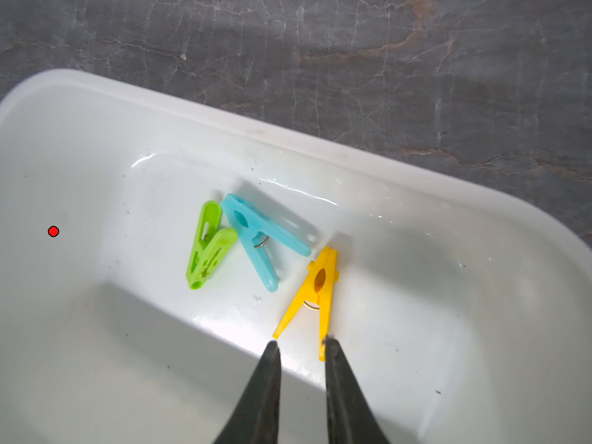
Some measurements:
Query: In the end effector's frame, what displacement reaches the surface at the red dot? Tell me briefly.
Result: The fingertips need to go 5.3 inches to the left, 0.8 inches up and 2.2 inches forward.
